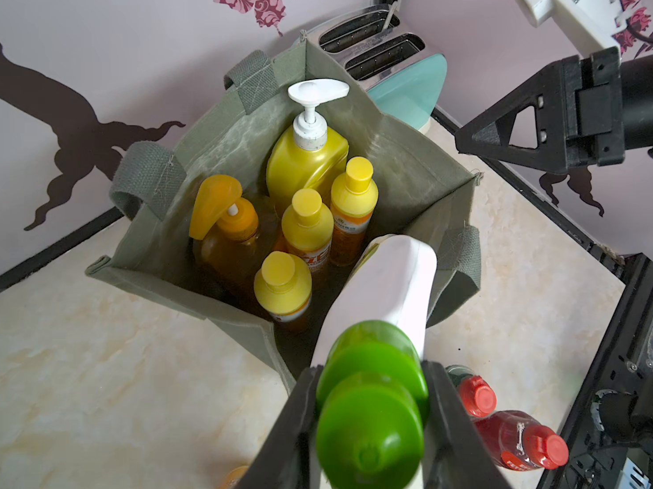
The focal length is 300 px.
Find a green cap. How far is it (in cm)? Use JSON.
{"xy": [370, 388], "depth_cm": 6.9}
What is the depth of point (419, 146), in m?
0.275
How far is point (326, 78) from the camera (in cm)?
28.3
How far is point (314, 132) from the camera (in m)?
0.300
